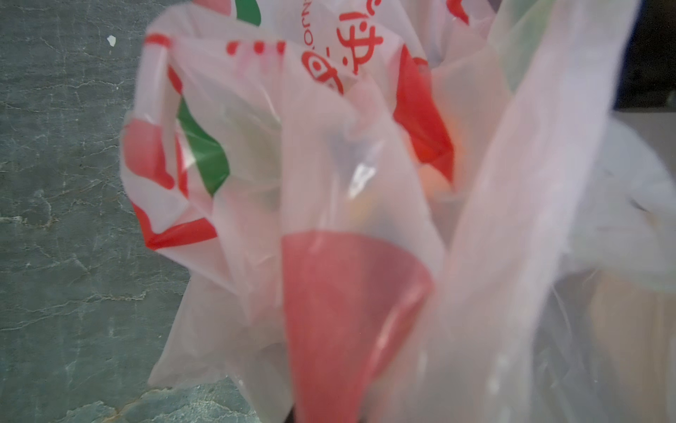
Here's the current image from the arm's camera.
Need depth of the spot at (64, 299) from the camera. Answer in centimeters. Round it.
16
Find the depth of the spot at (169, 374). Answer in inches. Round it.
6
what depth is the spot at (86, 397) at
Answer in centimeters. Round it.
15
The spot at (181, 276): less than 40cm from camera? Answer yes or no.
yes
